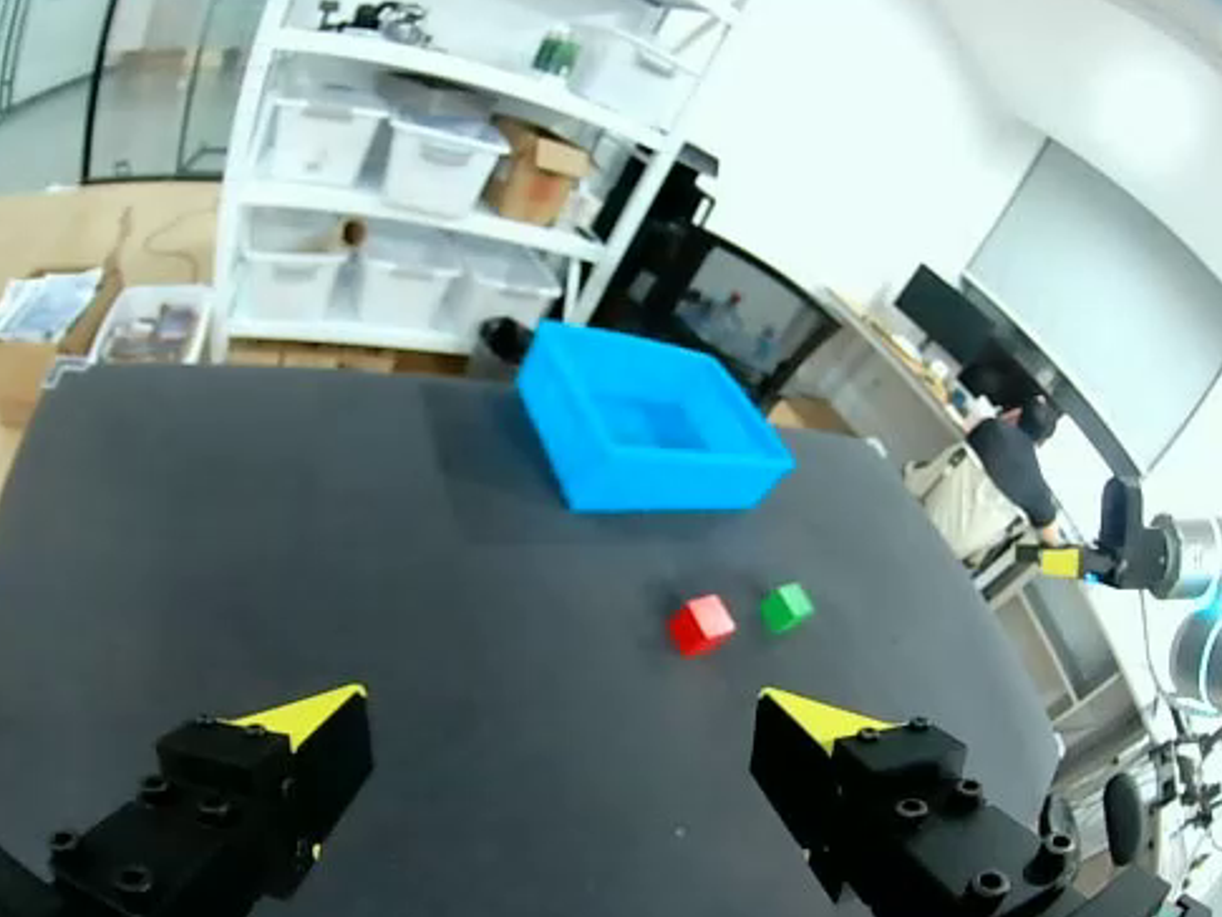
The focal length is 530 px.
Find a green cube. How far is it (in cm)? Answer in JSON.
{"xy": [787, 603], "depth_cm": 40.3}
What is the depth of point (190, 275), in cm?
152.3
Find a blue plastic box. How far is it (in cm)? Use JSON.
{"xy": [648, 427], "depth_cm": 53.9}
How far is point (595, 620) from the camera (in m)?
0.345
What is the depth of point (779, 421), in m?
2.613
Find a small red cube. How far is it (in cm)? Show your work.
Position in the image: (704, 626)
Edge pixels: (673, 639), (727, 612)
Span in the image = √((727 - 673)² + (639 - 612)²) = 60 px
Physical span ≈ 4.3 cm
Depth = focal length × physical span / span in the image = 530 × 4.3 / 60 = 38.0 cm
